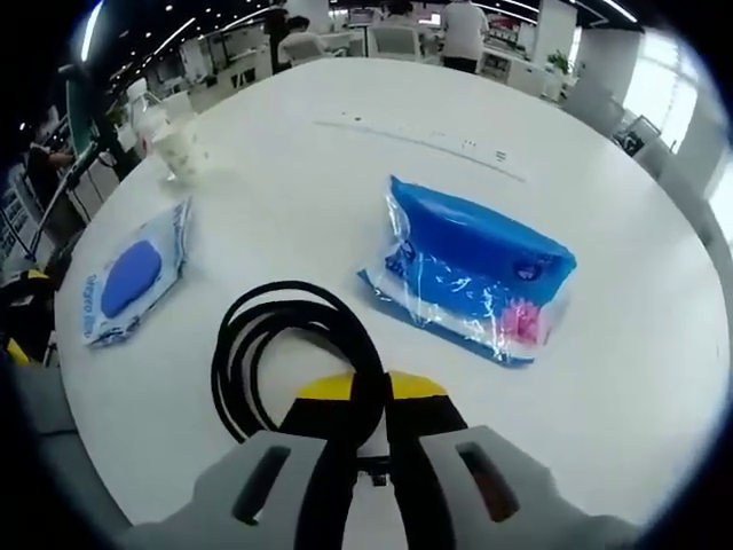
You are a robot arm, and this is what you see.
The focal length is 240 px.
**Question:** Work out how far the spot at (278, 275) is from the blue packet at (475, 281). Reply in plain English.
**Answer:** Between the spot at (278, 275) and the blue packet at (475, 281), the distance is 136 millimetres.

**Question:** how far between the spot at (176, 253) and the spot at (362, 351)
Reply in plain English.
**Answer:** The segment joining the spot at (176, 253) and the spot at (362, 351) has a length of 178 millimetres.

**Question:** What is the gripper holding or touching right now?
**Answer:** The gripper appears to be holding a coiled black cable between its jaws.

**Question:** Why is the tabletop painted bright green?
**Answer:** The tabletop isn't green; it is white.

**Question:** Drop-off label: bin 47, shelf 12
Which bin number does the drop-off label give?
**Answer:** The label gives bin 47.

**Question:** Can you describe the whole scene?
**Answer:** A gripper with black and yellow tips reaches over a pale table in what looks like an open office. Two plastic packages, a looped dark cord and a clear bottle-like item are on the table. People, chairs and desks can be seen in the background, with windows on the right.

